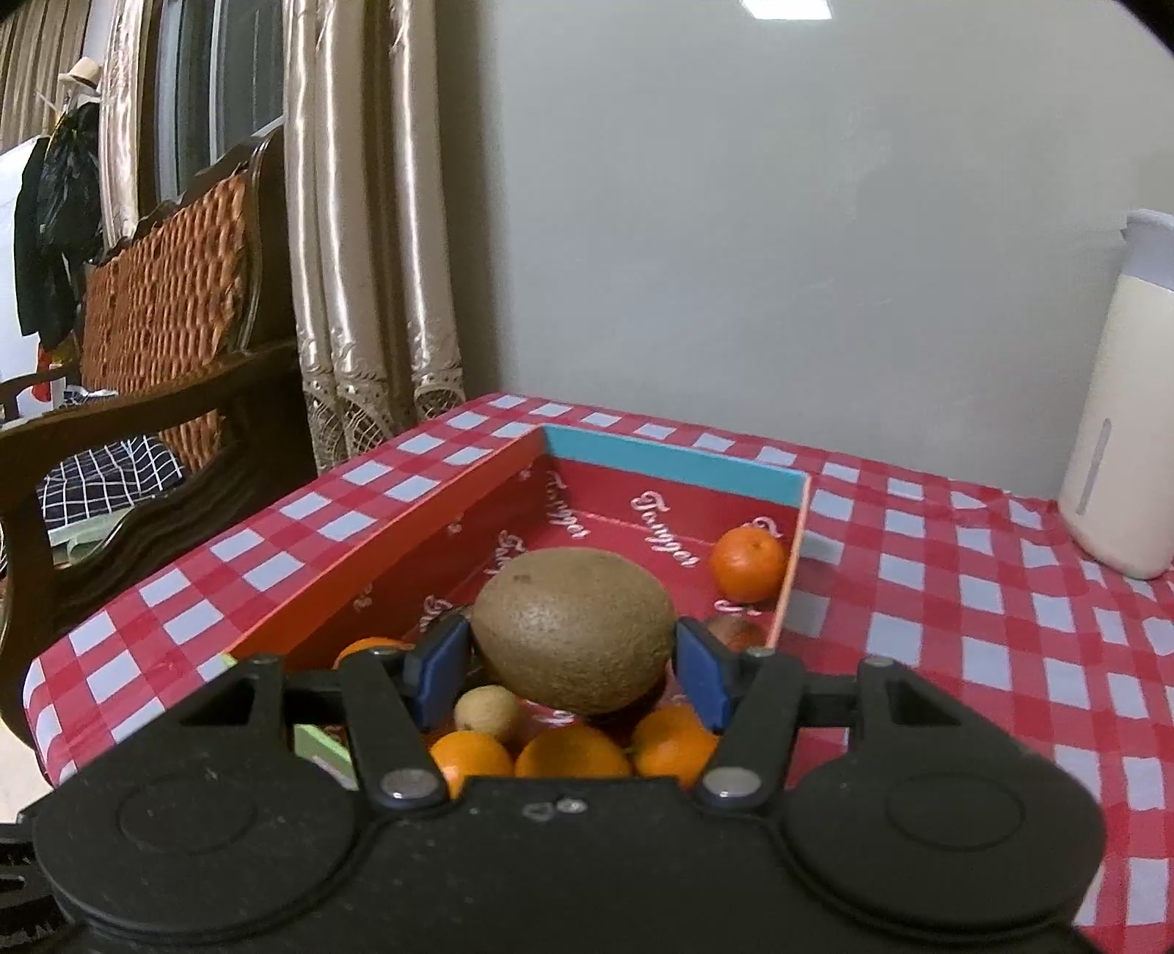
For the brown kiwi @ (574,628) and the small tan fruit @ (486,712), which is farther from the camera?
small tan fruit
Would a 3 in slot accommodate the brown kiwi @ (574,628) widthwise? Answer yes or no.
Yes
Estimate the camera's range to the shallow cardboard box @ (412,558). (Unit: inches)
9.9
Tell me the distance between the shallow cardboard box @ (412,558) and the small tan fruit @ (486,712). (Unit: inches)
3.8
